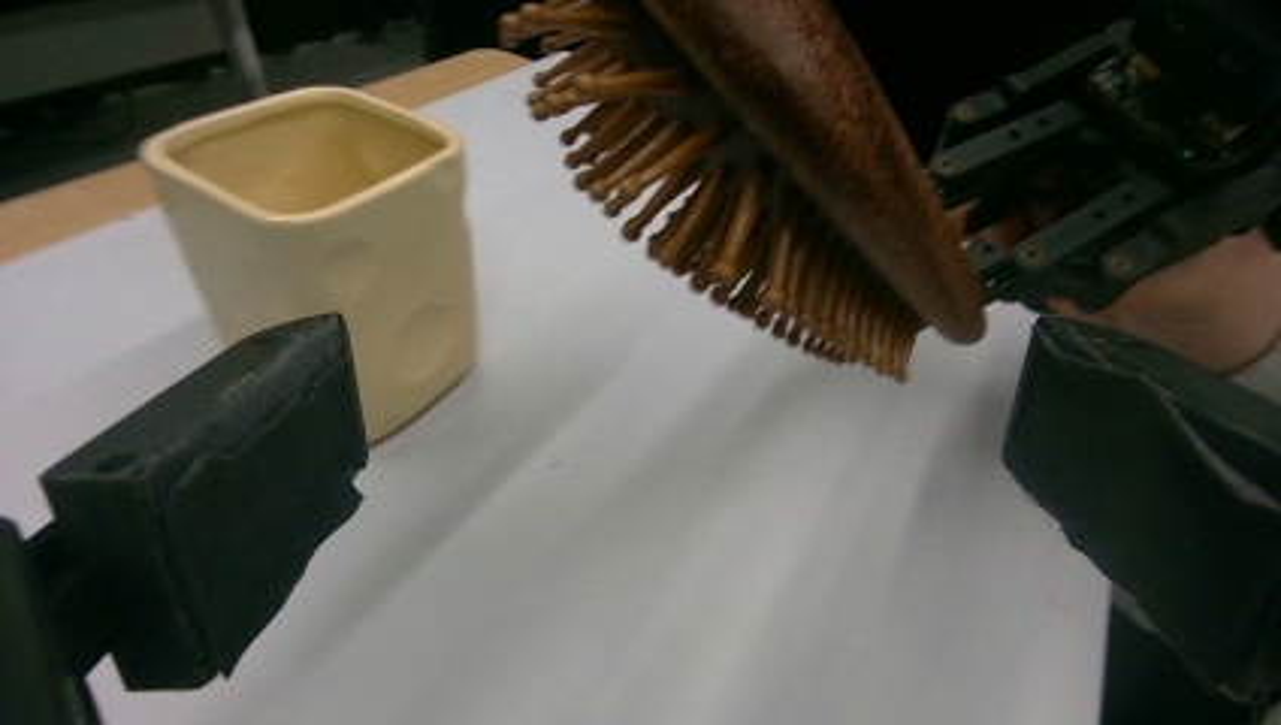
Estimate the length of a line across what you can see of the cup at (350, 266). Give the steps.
Actual span ≈ 13.0 cm
Edge pixels: (277, 96), (414, 415)
Apparent span = √((414 − 277)² + (415 − 96)²) = 347 px
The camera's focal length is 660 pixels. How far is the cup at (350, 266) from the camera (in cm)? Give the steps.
Depth = focal length × actual span / apparent span = 660 × 13.0 / 347 = 24.7 cm
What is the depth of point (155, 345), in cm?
29.6
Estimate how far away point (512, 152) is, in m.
0.462
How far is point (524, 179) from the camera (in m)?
0.435
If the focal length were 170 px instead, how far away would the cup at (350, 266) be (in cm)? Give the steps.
Depth = focal length × actual span / apparent span = 170 × 13.0 / 347 = 6.4 cm
